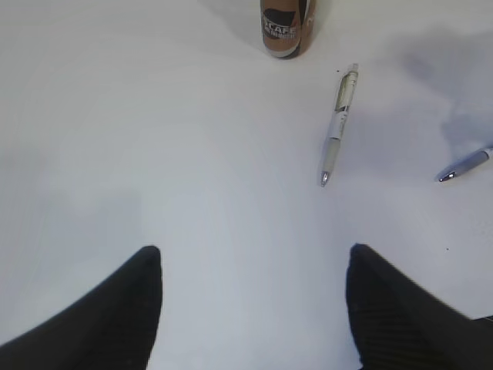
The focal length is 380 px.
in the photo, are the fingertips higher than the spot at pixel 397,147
no
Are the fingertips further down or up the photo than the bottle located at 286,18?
down
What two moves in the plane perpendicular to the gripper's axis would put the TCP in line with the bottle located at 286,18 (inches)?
right: 1.4 in / up: 3.1 in
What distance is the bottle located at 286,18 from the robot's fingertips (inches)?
around 12.4 in
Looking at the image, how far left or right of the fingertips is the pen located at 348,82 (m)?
right: 0.109 m
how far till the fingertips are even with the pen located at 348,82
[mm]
around 333 mm
